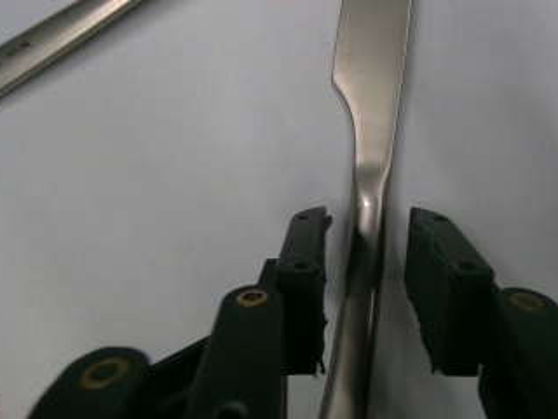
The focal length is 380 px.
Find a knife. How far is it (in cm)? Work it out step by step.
Position in the image: (9, 65)
Edge pixels: (31, 28), (52, 61)
Size in pixels = sqrt((52 - 31)**2 + (61 - 28)**2) = 39 px
Actual size ~ 1.3 cm
Distance = focal length * actual size / size in pixels = 380 * 1.3 / 39 = 12.7 cm
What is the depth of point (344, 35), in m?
0.125
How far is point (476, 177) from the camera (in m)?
0.126
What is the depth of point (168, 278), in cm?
13.2
